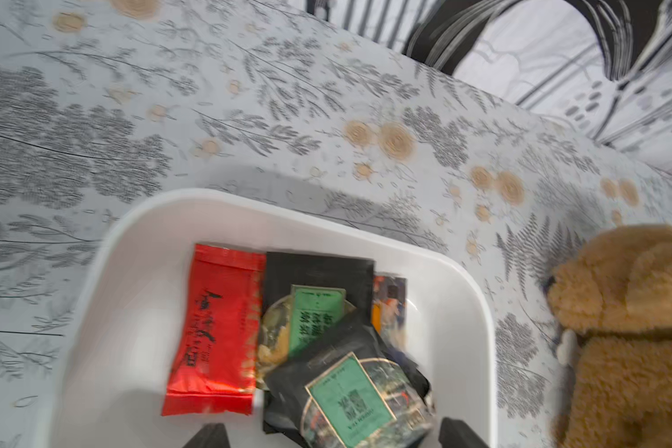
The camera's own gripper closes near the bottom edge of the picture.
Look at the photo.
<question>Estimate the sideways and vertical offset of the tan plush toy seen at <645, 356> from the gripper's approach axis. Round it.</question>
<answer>right: 10 inches, then down: 4 inches</answer>
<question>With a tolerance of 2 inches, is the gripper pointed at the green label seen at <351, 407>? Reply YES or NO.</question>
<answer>NO</answer>
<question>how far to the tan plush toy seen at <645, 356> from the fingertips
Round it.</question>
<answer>12 inches</answer>
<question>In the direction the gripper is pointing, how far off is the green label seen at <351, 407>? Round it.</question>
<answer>3 inches</answer>
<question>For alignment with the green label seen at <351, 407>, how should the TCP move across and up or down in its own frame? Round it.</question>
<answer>right: 1 inch, then down: 3 inches</answer>
